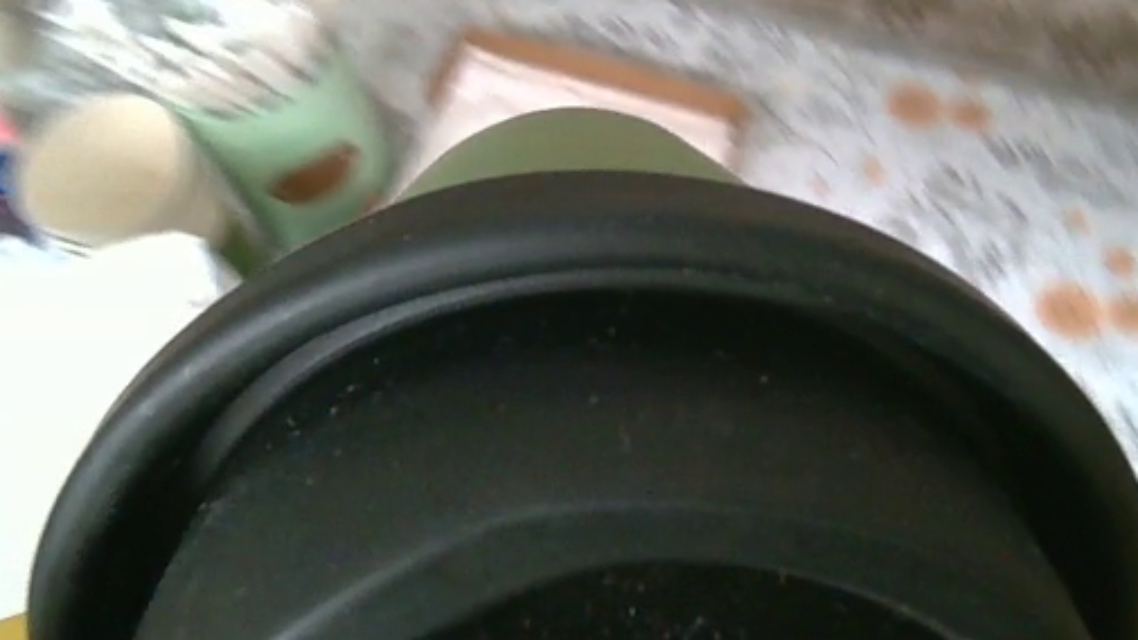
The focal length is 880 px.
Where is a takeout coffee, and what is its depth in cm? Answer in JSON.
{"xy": [602, 483], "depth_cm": 5.1}
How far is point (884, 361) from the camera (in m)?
0.066
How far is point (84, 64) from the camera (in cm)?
69.0
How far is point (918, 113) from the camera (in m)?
0.642
